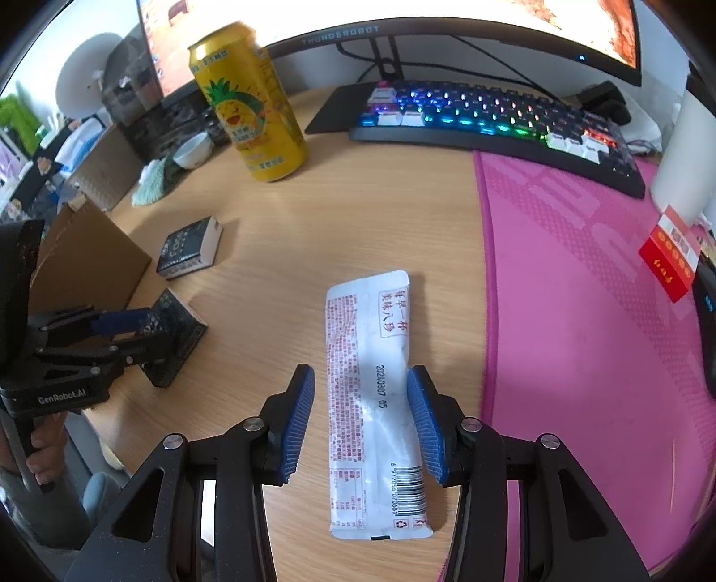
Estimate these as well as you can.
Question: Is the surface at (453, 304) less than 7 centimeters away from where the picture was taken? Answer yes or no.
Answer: no

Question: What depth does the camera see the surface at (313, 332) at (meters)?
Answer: 0.171 meters

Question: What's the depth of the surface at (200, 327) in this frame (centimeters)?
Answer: 18.1 centimeters

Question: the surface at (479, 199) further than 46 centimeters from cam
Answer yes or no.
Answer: no

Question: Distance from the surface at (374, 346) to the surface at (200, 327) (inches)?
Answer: 5.2 inches

